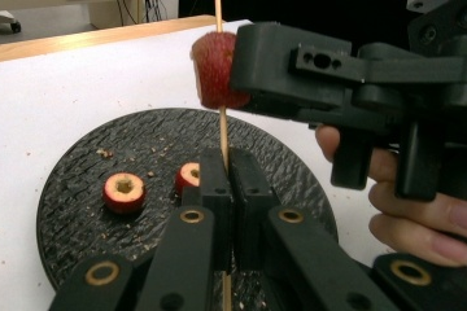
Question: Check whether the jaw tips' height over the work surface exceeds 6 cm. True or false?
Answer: true

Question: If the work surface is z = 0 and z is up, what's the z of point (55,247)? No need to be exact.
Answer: 2 cm

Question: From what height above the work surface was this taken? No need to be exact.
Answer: 18 cm

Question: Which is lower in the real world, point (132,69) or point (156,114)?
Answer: point (132,69)

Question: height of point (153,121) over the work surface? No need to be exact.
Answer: 2 cm

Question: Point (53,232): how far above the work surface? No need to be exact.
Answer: 2 cm

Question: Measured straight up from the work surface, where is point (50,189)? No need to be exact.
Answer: 2 cm

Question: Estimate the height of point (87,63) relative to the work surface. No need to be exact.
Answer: 0 cm

